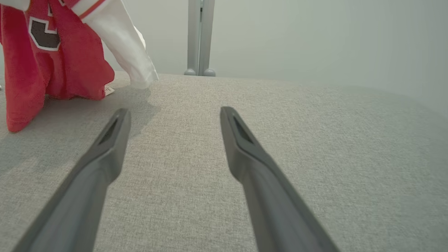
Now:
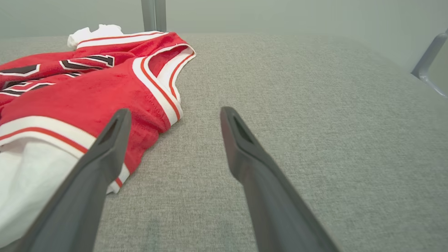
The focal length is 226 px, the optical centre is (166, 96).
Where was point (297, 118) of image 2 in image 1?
[365, 195]
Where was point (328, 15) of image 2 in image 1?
[381, 65]
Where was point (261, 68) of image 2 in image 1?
[321, 129]
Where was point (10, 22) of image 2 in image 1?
hidden
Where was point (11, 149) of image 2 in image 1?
hidden
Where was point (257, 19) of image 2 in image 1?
[304, 64]
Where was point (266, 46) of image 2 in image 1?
[322, 103]
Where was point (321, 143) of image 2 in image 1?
[394, 227]
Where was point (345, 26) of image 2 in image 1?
[400, 78]
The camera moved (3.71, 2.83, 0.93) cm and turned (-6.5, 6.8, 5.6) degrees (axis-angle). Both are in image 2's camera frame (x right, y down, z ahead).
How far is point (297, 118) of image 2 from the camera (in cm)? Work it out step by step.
In image 1: (365, 195)
Lens distortion: too large to triangulate
Depth: about 22.5 cm
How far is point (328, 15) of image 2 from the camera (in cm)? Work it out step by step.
In image 1: (381, 65)
Lens distortion: too large to triangulate
Depth: about 68.8 cm
